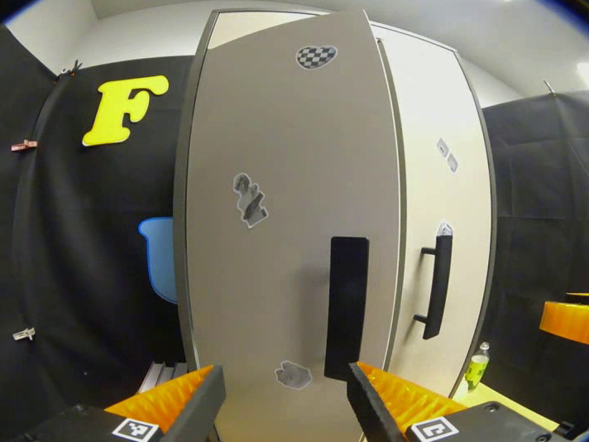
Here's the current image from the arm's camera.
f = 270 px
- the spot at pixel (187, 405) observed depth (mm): 82
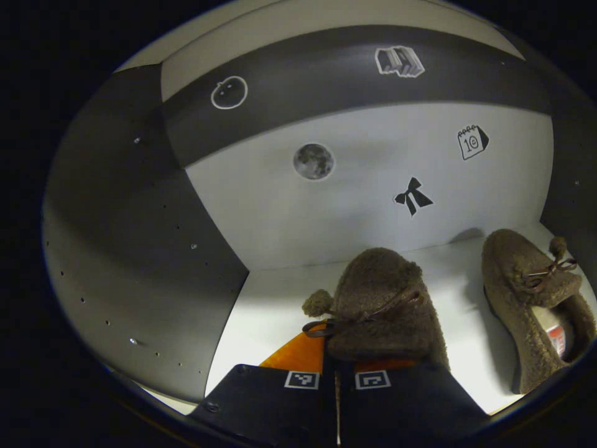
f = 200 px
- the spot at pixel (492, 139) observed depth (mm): 120
